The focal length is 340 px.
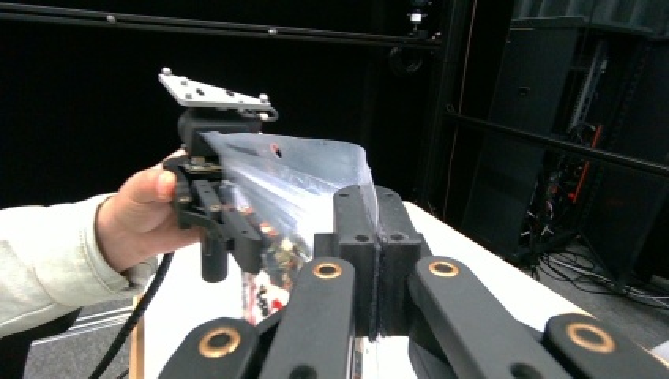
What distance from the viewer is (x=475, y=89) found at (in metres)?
1.50

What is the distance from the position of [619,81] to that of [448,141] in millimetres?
911

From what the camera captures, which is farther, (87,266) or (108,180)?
(108,180)

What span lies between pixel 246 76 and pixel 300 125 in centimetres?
27.8

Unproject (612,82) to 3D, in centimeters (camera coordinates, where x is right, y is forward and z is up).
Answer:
(137.8, 168.1, 52.5)

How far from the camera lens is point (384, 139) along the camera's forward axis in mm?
1585

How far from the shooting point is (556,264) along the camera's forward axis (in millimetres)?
1827

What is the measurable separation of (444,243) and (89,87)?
109.0 centimetres

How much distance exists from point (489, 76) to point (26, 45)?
62.85 inches

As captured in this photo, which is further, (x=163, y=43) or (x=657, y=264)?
(x=657, y=264)

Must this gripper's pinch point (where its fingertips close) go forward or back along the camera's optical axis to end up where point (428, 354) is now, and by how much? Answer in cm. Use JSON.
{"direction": "back", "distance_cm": 4.0}

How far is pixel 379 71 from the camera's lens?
145.0cm

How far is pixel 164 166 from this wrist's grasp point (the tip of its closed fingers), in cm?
19.8

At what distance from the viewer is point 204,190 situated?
24.1cm

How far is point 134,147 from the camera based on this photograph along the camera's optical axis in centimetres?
112.9

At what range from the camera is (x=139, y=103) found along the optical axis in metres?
1.09

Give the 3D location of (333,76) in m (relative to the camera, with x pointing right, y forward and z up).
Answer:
(0.000, 1.362, 0.447)

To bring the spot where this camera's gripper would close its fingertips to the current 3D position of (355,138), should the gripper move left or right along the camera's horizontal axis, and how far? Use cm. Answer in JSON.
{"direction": "right", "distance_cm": 8.8}

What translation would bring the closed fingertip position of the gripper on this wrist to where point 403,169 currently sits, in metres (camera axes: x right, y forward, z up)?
(0.334, 1.589, 0.103)

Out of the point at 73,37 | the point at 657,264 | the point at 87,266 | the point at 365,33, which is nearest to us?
the point at 87,266

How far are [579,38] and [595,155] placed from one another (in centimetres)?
62.1

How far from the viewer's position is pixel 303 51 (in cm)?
127.0

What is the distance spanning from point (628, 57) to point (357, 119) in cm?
134.7

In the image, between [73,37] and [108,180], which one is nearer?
[73,37]

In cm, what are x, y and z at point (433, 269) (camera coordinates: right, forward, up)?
(2.0, 7.0, -1.6)

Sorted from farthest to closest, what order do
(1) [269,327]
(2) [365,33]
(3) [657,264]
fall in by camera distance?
1. (3) [657,264]
2. (2) [365,33]
3. (1) [269,327]

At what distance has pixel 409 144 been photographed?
1.66 m
